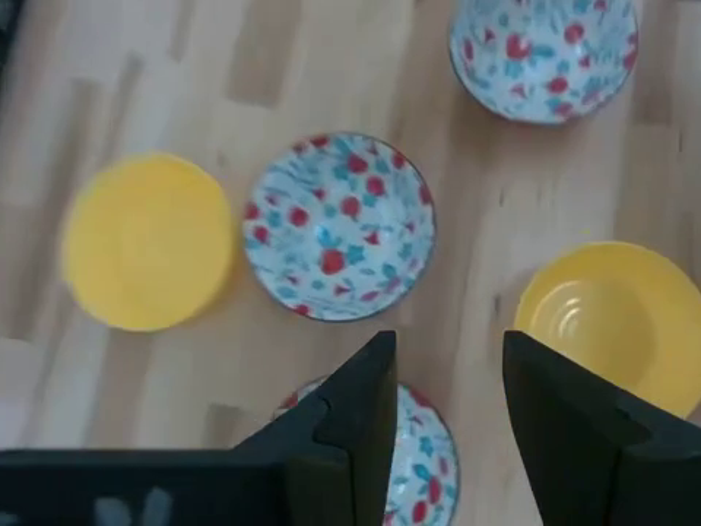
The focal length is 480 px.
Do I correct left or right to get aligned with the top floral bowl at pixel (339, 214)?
Left.
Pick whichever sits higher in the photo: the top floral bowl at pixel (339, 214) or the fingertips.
The top floral bowl at pixel (339, 214).
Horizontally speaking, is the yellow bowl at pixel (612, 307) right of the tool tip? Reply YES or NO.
YES.
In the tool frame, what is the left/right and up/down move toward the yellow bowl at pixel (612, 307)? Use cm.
Right by 13.3 centimetres, then down by 8.7 centimetres.
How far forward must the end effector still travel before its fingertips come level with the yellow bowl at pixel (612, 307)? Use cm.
20.1 centimetres.
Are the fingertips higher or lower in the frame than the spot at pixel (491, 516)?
Higher.
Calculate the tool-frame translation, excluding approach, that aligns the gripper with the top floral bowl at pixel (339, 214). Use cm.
Left by 5.8 centimetres, then down by 2.9 centimetres.
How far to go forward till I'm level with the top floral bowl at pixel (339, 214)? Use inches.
9.3 inches.
